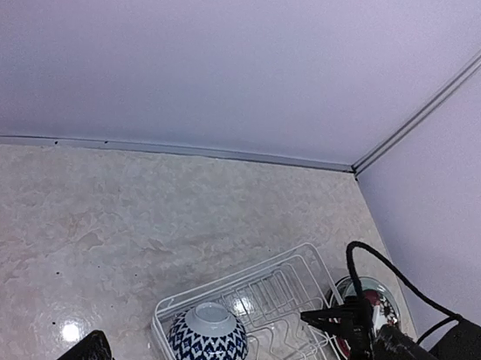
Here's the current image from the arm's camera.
Given the gripper's current pointing direction, how far ahead of the fingertips is the bowl at x=206, y=336?
(1) 43 mm
(2) 21 mm
(3) 181 mm
(4) 89 mm

(3) 181 mm

In this picture, the bowl at x=206, y=336 is left of the gripper or right?
(1) right
(2) left

(2) left

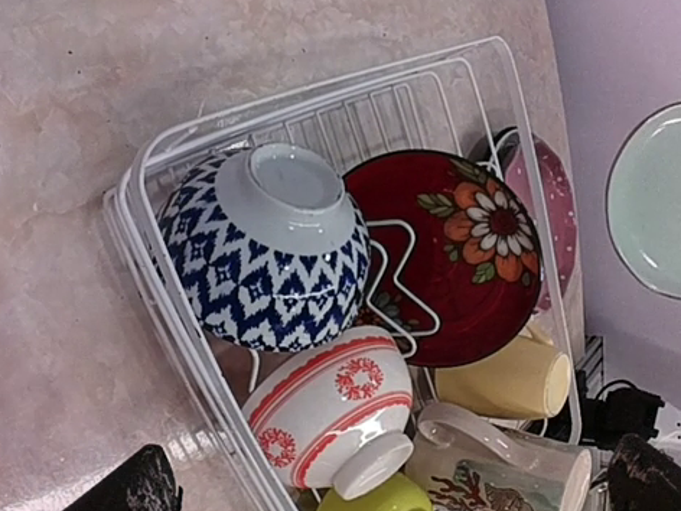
Given the gripper's current pointing direction, how far ahead of the fingertips is the red floral plate at x=473, y=270?
(1) 118 mm
(2) 213 mm

(2) 213 mm

In this picture, the blue zigzag bowl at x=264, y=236 is left of the gripper or right?
(1) left
(2) right

(1) left

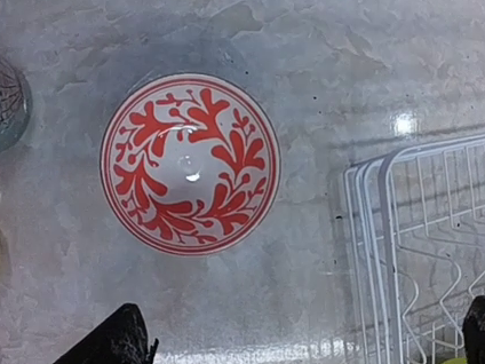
Given the gripper's current pointing direction, how far ahead of the fingertips is the dish rack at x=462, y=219?
(1) 242 mm
(2) 121 mm

(1) 242 mm

In this picture, the red patterned bowl at x=190, y=159 is left of the gripper or right?
(1) left
(2) right

(1) left

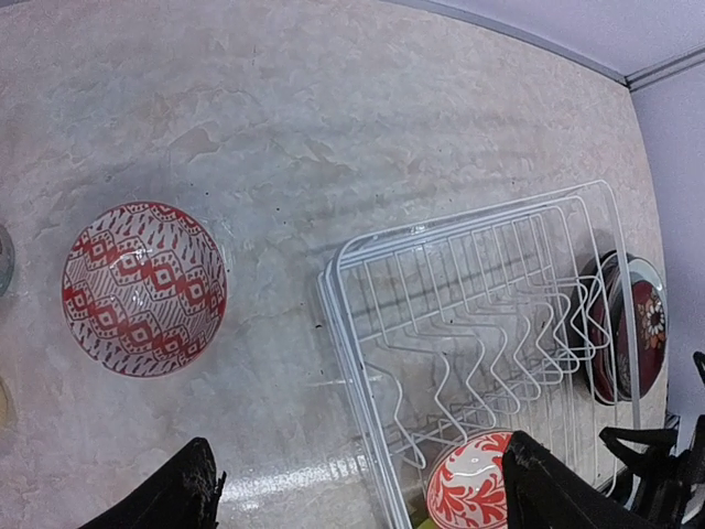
Given the gripper's current pointing direction, how far ahead of the fingertips is the dish rack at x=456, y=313?
(1) 258 mm
(2) 994 mm
(3) 1952 mm
(4) 507 mm

(1) 258 mm

In this picture, the red patterned bowl at x=143, y=285 is left of the gripper or right?
(1) right
(2) left

(2) left

